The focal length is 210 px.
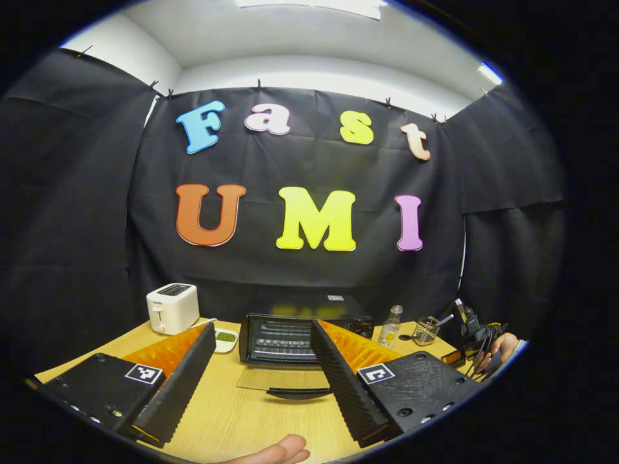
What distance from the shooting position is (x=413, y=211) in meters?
0.902

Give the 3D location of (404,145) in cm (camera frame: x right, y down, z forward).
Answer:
(55.0, -52.8, 95.8)

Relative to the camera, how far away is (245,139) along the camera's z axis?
2.730 feet

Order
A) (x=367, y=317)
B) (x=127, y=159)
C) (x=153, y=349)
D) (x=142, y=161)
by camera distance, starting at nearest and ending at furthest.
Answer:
(x=153, y=349) → (x=367, y=317) → (x=127, y=159) → (x=142, y=161)

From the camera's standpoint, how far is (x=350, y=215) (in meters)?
0.879

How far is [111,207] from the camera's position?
51.8 centimetres

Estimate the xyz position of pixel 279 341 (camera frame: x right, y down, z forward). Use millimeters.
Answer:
(-72, 370, 527)

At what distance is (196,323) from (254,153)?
0.843 m

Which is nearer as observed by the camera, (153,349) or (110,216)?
(153,349)

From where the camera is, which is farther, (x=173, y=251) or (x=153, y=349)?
(x=173, y=251)

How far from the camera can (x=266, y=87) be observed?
2.813 feet

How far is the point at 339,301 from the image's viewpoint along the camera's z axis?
572mm

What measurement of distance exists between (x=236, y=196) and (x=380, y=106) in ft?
3.502

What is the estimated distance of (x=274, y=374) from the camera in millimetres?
411

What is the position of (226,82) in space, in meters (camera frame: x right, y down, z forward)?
(-0.426, -1.043, 0.858)

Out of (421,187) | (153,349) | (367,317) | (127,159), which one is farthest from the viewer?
(421,187)

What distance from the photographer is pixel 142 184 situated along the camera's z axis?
65.1 centimetres

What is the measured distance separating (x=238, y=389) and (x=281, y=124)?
1.164 m

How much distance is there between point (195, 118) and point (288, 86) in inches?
22.67

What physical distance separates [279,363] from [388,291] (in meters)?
0.620

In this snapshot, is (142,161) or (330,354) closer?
(330,354)

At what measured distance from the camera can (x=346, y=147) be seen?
924 millimetres

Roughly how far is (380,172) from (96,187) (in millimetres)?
1250
